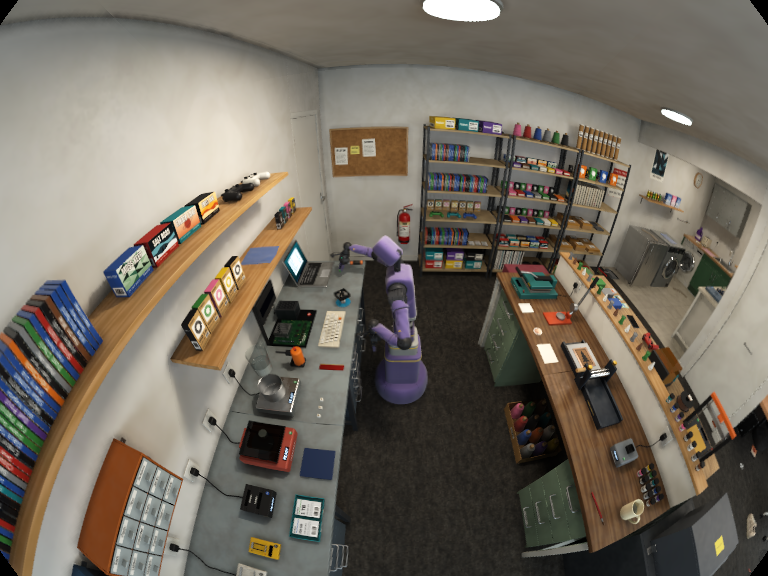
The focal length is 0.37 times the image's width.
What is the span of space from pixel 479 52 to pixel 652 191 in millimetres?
3705

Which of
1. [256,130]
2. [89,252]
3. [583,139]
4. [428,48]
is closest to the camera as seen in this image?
[89,252]

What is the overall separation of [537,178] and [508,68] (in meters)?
1.540

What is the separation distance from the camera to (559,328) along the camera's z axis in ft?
5.253

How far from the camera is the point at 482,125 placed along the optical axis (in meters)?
2.442

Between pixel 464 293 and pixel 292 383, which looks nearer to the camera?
pixel 292 383

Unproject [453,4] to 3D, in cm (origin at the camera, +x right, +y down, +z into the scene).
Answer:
(26.3, -107.1, 64.7)

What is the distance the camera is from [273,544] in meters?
0.683

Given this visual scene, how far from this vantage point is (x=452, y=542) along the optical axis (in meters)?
1.232

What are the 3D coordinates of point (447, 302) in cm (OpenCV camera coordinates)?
(72.7, 16.6, 315.3)

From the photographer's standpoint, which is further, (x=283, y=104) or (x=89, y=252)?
(x=283, y=104)

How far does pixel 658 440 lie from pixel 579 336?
886 millimetres

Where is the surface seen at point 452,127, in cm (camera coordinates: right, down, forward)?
(69.3, -162.3, 246.2)

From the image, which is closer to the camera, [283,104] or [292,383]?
[292,383]

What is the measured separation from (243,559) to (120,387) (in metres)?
0.788

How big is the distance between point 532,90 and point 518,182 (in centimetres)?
119.6

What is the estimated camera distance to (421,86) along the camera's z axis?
250.8 centimetres

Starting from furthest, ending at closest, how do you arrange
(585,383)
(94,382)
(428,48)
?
(428,48)
(585,383)
(94,382)

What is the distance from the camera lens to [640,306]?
9.664ft

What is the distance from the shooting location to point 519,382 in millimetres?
2195

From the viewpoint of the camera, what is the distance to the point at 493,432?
1.879 meters

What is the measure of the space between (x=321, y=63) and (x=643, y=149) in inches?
176.84

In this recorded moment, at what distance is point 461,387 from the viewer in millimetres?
2246
